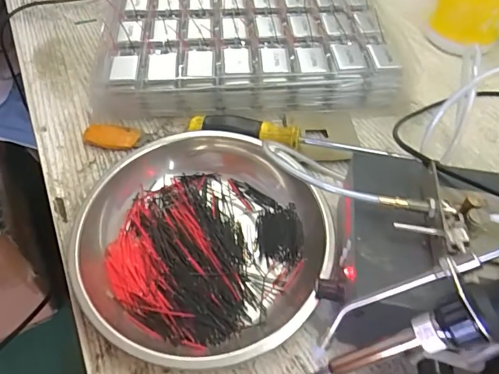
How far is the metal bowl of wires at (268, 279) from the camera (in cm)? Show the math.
Edge pixels: (69, 246), (335, 246)
Actual span ~ 20.1 cm
Apparent span = 335 - 69 = 266 px
Focal length ~ 420 px
Distance from the camera = focal length * actual span / apparent span = 420 * 20.1 / 266 = 31.7 cm
